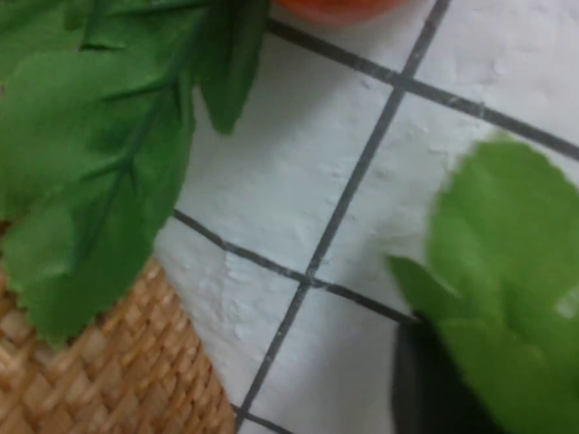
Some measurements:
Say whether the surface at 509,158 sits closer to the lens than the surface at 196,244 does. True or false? true
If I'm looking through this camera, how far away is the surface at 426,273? Estimated at 4.8 inches.
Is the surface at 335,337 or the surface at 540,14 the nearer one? the surface at 540,14
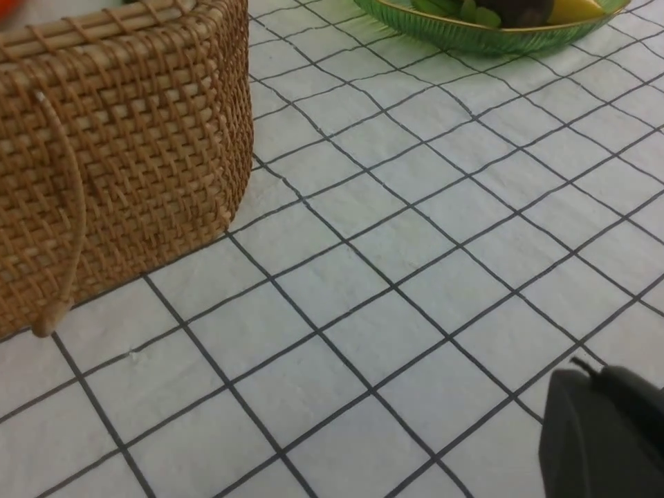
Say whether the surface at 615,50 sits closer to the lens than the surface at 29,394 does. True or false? false
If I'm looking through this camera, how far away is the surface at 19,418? Estimated at 10.4 inches.
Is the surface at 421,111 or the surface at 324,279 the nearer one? the surface at 324,279
